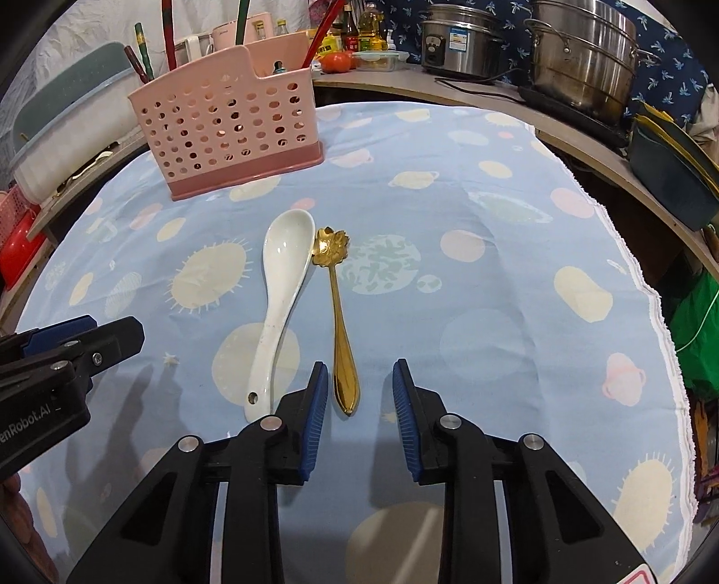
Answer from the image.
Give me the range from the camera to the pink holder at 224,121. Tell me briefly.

7.8 inches, roughly.

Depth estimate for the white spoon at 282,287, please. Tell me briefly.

Looks like 6.4 inches.

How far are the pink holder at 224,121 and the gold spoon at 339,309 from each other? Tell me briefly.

Approximately 8.5 inches.

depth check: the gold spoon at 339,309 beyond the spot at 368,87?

no

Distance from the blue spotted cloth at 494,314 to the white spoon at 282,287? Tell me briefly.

~4.8 inches

